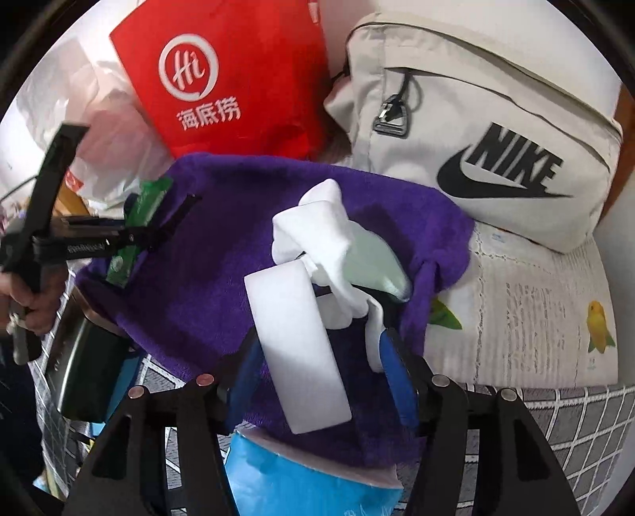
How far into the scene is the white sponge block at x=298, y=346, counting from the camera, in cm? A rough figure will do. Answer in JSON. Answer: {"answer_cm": 10}
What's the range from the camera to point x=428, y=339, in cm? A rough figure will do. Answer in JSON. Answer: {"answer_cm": 16}
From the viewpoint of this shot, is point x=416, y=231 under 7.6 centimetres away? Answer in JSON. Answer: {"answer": false}
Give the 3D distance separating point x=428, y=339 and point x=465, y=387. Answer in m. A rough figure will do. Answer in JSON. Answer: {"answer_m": 0.05}
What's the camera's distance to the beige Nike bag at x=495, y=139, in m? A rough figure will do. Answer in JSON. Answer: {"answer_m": 0.14}
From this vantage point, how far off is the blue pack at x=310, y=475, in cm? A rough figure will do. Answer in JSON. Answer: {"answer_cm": 8}
